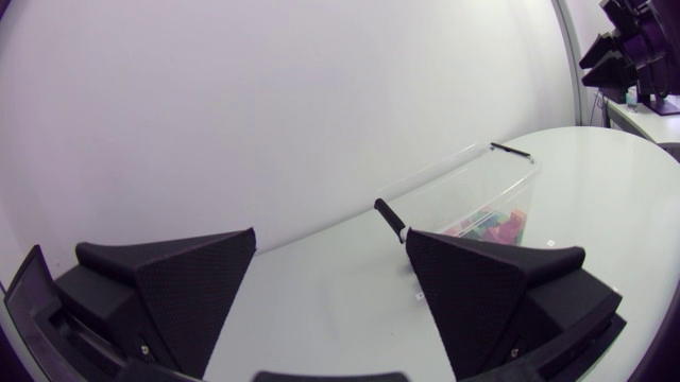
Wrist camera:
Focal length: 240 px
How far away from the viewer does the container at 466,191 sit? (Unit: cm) Roughly 46.6 cm.
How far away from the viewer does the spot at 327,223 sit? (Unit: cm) Roughly 74.2 cm.
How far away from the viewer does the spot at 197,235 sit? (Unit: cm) Roughly 68.3 cm.
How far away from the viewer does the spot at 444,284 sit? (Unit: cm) Roughly 7.0 cm.
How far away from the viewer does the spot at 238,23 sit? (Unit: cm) Roughly 52.5 cm.
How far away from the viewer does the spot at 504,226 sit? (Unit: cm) Roughly 32.2 cm.
